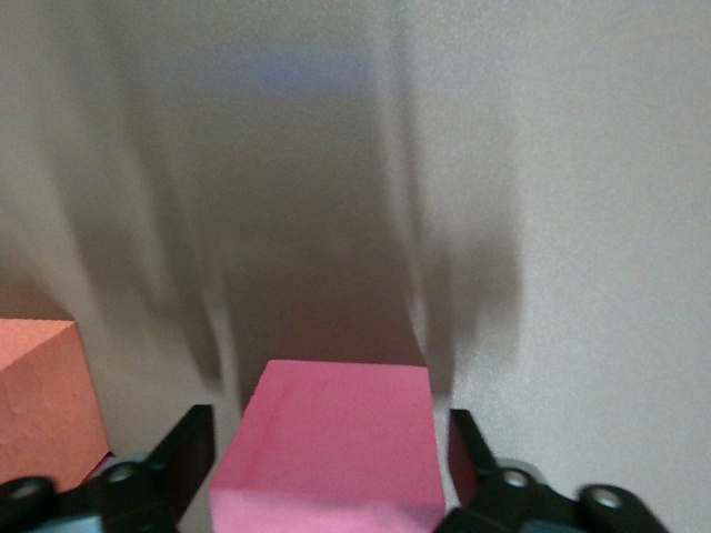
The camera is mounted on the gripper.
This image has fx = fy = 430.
For alignment with the orange block at pixel <52, 433>, is a left correction of the hand required?
=> Yes
How far away is the pink block at pixel <331, 452> from the hand's fingertips? Measure in centimeters.
=> 4.9 cm
